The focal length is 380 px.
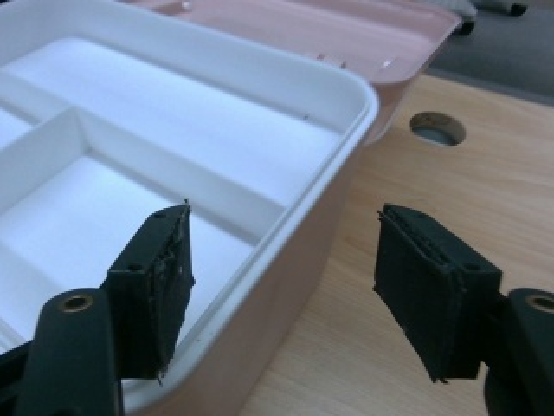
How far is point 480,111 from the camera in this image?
364 millimetres

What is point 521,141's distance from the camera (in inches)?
13.26

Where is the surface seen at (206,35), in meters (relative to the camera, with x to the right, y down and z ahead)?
(-0.036, -0.087, 0.188)

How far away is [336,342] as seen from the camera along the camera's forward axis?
21.9 centimetres

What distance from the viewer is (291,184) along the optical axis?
16.2cm

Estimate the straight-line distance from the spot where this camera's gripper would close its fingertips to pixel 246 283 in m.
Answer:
0.027

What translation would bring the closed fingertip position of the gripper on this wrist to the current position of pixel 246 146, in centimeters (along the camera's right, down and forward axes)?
(-1.6, -3.5, 6.2)

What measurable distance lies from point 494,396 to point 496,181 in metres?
0.275

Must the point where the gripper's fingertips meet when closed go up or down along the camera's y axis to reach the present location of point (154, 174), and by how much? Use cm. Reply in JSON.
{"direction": "up", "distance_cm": 2.1}

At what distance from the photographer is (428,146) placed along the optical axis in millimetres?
330

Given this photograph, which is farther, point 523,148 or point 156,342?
point 523,148

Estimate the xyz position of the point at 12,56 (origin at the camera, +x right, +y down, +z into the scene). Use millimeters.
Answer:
(-153, -88, 208)

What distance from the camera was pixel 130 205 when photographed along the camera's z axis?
157 mm

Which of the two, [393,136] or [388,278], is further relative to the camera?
[393,136]

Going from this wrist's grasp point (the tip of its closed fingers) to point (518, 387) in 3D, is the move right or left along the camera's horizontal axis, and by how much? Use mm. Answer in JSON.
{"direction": "right", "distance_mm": 38}

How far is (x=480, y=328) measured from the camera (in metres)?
0.073

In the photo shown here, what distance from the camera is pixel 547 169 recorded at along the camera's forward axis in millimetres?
315

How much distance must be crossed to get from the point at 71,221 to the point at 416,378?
19.1cm

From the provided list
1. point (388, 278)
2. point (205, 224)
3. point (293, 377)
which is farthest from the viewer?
point (293, 377)

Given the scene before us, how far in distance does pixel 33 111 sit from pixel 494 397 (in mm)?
219

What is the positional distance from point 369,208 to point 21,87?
23.1cm

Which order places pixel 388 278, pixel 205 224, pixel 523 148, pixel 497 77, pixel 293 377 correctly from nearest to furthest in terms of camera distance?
pixel 388 278 → pixel 205 224 → pixel 293 377 → pixel 523 148 → pixel 497 77

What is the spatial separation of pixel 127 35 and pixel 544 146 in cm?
34.0

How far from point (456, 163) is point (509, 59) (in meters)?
1.547

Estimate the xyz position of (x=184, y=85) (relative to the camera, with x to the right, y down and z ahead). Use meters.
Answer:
(-0.051, -0.067, 0.204)

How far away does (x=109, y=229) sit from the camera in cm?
14.6
